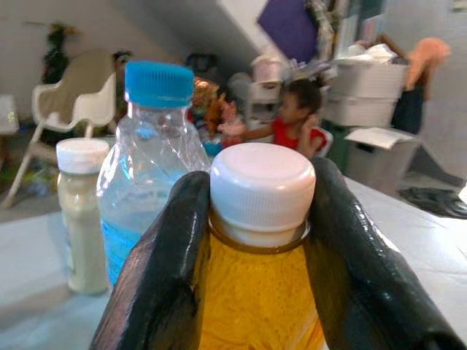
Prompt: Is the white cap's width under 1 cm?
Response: No

